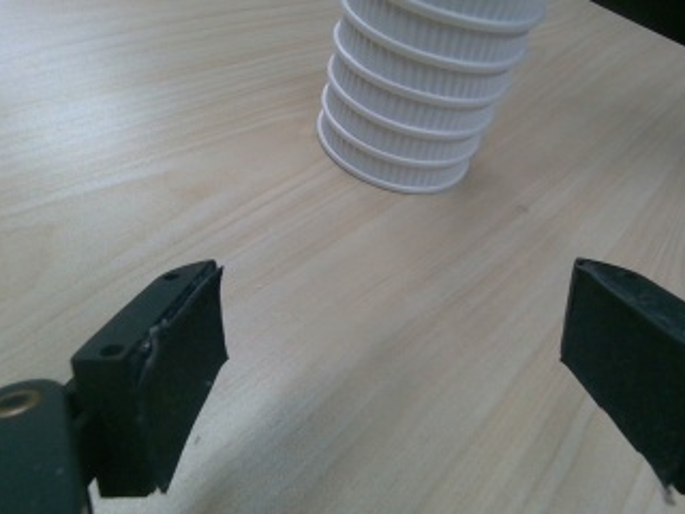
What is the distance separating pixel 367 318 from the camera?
0.164 m

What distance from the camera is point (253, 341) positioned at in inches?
5.91

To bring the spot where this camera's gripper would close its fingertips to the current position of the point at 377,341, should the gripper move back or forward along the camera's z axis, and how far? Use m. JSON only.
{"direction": "forward", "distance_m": 0.046}

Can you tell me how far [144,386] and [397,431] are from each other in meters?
0.095

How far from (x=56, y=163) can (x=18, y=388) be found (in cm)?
14.7

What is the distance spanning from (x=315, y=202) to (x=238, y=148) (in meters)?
0.046

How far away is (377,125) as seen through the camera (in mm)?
192

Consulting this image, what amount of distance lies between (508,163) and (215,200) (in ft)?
0.509

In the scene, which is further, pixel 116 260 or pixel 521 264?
pixel 521 264

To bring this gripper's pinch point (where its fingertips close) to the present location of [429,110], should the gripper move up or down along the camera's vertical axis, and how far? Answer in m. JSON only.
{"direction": "up", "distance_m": 0.065}

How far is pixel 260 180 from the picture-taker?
7.85 inches

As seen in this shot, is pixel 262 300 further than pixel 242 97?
No

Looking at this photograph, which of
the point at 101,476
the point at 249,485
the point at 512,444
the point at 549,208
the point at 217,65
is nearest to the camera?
the point at 101,476

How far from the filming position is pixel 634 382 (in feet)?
0.246

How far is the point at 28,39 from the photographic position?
0.761 feet

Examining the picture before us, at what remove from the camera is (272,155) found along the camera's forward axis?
0.212m

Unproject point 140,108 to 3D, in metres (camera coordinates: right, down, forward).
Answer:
(-0.093, -0.069, 0.215)

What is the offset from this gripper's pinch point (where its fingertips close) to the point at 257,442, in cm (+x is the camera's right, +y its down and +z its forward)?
(-3.5, 4.4, 1.7)

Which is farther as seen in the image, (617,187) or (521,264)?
(617,187)

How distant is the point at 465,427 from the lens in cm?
14.5

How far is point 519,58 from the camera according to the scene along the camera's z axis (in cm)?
18.1

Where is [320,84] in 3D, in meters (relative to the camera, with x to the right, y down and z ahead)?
(-0.012, -0.097, 0.262)

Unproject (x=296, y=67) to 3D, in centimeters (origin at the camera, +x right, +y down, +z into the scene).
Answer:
(-2.6, -11.0, 26.9)

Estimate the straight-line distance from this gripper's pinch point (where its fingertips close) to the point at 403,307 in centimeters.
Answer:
6.0

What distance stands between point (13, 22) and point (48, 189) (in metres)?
0.131

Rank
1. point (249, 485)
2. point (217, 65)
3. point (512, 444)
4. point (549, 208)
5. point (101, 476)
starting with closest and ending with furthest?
point (101, 476) < point (249, 485) < point (512, 444) < point (549, 208) < point (217, 65)

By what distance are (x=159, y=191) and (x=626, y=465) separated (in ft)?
0.628
